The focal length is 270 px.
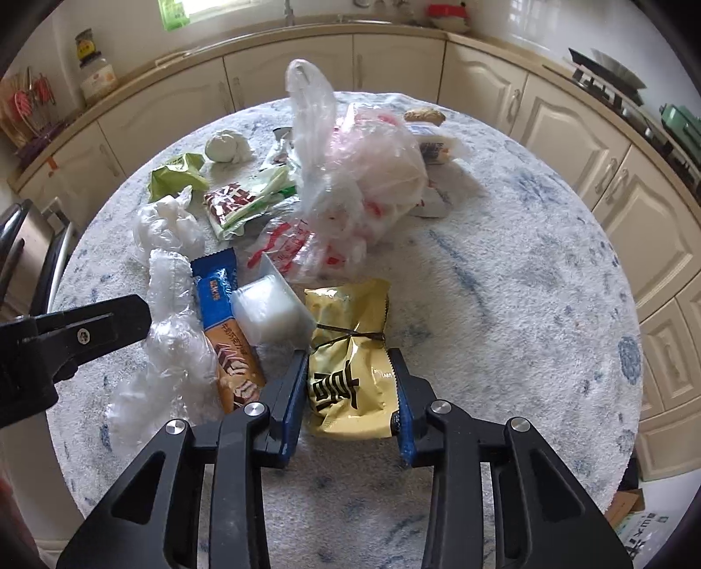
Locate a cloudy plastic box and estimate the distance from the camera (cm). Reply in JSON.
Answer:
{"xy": [272, 315], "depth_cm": 11.1}

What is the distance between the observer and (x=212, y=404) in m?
0.102

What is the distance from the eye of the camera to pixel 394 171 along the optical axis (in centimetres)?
12.4

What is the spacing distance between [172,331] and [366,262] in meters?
0.109

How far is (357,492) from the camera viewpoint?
0.308ft

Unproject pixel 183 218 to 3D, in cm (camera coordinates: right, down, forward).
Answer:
(-9.8, -4.2, 14.1)

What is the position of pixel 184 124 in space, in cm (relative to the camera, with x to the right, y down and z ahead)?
(-49.1, -50.3, 61.5)

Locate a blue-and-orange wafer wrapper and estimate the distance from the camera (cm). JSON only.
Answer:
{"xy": [224, 315], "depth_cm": 12.3}

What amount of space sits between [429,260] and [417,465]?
118mm

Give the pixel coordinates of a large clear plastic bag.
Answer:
(364,175)

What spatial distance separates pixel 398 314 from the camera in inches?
5.45

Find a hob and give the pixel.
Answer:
[614, 83]

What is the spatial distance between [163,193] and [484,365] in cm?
25.8

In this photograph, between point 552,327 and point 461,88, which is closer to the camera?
point 552,327

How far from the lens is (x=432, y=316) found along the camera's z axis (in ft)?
0.449

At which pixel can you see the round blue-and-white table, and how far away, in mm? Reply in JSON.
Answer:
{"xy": [504, 285], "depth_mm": 146}

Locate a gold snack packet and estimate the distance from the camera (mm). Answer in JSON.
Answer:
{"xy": [346, 385], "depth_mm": 94}

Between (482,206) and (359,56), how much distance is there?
2.865ft

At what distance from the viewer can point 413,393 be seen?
8.4 cm

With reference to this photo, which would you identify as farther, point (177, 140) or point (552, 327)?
point (177, 140)

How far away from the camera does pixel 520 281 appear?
0.481ft

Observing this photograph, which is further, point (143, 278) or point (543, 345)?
point (143, 278)

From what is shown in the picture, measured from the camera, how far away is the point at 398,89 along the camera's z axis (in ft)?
2.740
